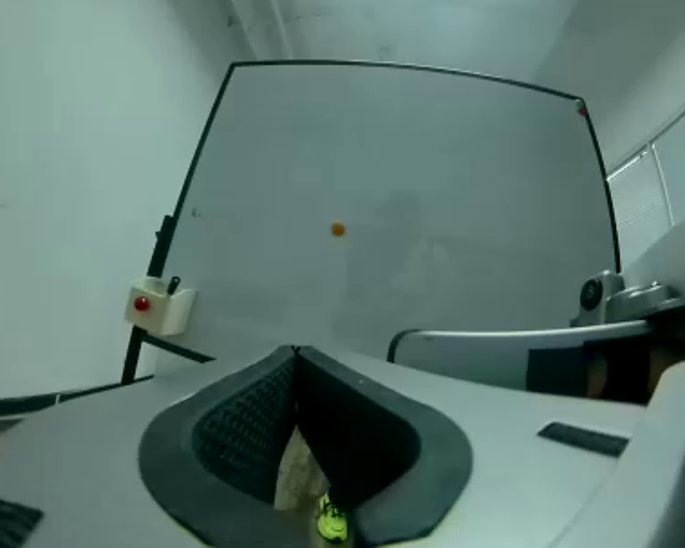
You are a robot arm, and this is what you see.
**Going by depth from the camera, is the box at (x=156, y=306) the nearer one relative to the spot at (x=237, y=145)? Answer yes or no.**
yes

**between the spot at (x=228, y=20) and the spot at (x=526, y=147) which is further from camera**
spot at (x=228, y=20)

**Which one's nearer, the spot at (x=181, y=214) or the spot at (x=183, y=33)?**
spot at (x=181, y=214)

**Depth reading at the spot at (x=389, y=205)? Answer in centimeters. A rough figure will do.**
70

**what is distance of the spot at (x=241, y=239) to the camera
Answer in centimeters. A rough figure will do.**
68

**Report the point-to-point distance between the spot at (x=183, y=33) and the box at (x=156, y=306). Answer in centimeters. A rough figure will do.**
238

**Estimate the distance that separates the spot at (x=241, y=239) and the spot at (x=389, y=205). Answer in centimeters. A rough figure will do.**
40

